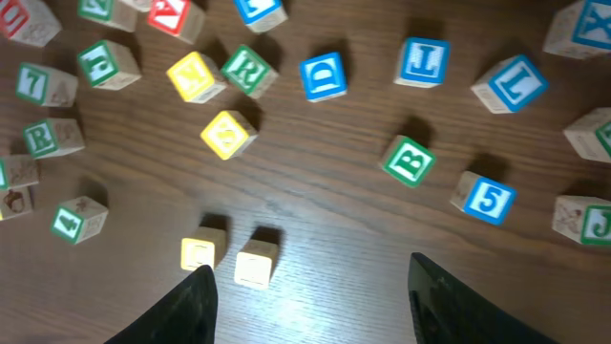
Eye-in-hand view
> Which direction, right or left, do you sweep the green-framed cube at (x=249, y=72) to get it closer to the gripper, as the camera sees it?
right
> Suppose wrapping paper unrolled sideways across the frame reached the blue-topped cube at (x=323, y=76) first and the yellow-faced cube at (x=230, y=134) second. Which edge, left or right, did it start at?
right
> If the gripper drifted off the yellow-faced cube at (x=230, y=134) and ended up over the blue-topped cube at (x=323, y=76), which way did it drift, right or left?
right
